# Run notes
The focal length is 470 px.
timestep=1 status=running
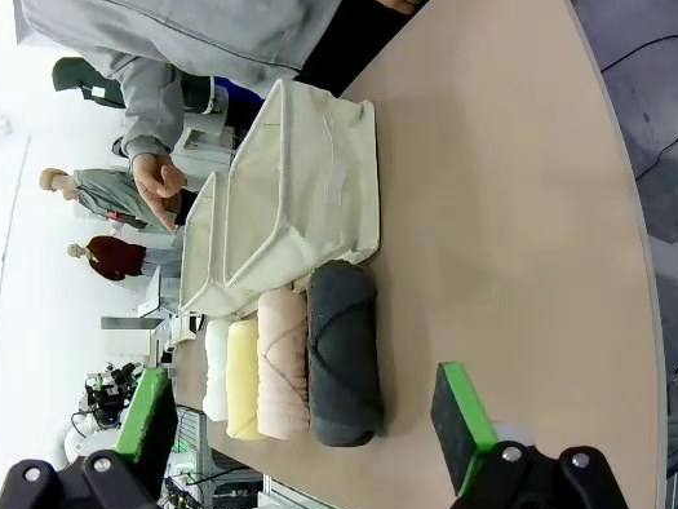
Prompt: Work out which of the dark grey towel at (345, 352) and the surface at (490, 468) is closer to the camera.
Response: The surface at (490, 468)

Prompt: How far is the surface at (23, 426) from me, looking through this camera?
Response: 379.1 cm

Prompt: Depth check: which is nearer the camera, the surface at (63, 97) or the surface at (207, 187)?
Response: The surface at (207, 187)

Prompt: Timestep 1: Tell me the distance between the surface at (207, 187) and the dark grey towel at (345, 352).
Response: 55.2 cm

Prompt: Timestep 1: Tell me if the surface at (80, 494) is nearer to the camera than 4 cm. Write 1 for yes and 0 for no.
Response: 0

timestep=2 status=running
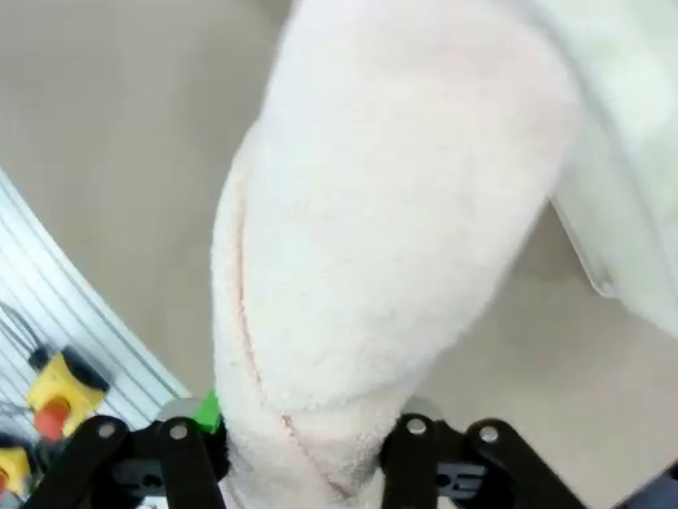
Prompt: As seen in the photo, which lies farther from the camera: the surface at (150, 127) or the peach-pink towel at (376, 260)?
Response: The surface at (150, 127)

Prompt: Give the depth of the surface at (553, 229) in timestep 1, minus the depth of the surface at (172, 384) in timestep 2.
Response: -17.4 cm

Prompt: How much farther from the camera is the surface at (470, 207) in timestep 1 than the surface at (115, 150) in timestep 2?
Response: 13.4 cm

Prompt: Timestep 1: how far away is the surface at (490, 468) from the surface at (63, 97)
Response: 547.1 cm

